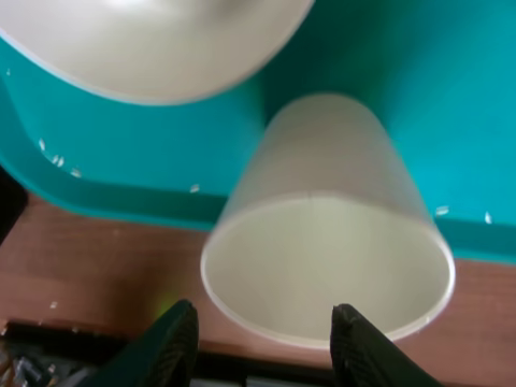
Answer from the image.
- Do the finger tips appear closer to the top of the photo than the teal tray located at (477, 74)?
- no
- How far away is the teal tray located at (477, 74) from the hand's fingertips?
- 13.1 centimetres
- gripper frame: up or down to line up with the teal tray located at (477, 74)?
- up
